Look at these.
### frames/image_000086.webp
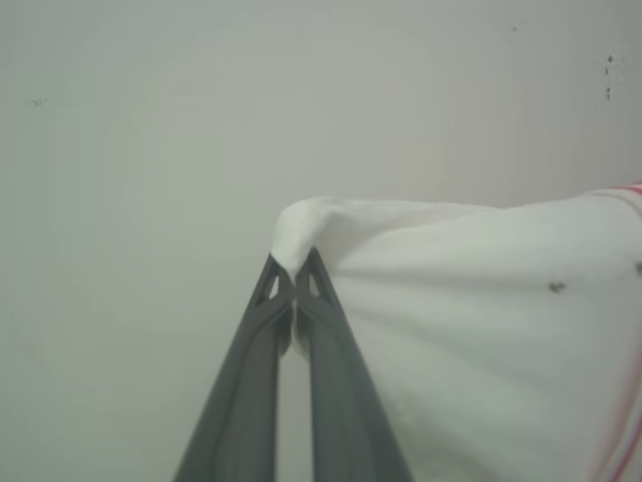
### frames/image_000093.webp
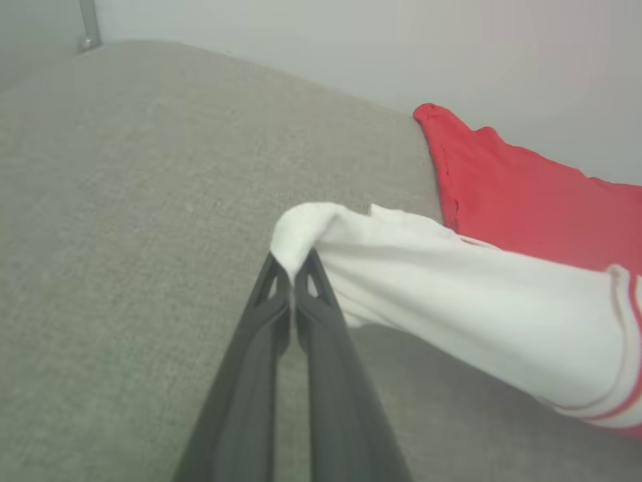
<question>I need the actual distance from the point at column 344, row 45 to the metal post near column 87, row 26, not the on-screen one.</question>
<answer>17.3 inches</answer>
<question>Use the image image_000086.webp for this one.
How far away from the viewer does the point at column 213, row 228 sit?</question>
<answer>16.0 inches</answer>
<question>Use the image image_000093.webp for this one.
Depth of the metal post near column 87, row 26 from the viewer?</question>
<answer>20.4 inches</answer>
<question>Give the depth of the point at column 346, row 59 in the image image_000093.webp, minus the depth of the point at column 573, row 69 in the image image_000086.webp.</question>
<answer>9.0 inches</answer>
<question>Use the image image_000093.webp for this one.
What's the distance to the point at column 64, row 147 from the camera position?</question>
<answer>8.3 inches</answer>
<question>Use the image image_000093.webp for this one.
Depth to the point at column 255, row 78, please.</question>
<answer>13.3 inches</answer>
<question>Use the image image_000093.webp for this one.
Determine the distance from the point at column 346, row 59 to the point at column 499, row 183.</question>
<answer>12.8 inches</answer>
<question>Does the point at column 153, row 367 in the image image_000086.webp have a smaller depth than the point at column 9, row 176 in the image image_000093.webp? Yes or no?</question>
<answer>no</answer>
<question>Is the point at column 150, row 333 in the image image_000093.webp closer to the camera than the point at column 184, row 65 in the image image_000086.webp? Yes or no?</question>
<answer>yes</answer>
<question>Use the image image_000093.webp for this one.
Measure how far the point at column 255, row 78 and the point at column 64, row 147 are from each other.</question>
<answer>7.7 inches</answer>
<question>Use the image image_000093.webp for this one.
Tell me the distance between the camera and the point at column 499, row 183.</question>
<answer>12.6 inches</answer>
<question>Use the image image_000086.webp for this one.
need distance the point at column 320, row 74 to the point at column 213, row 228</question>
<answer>8.6 inches</answer>
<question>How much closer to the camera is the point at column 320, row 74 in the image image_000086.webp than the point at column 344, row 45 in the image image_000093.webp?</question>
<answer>6.0 inches</answer>
